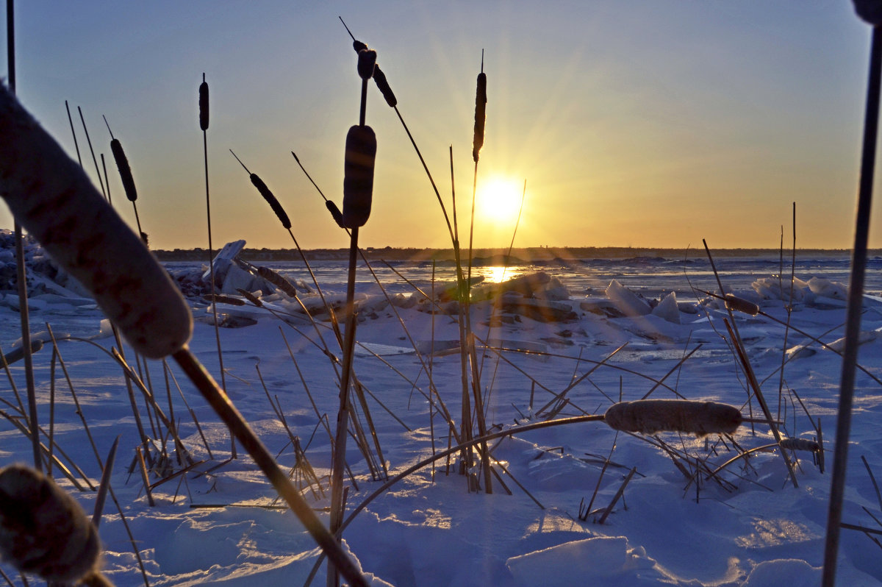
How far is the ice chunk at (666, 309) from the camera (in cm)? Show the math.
Edges: (673, 291), (673, 322)
True span ~ 33.3 cm
Span in the image = 322 - 291 = 31 px
Focal length ~ 610 px
Distance from the camera = focal length * true span / span in the image = 610 * 33.3 / 31 = 655.3 cm
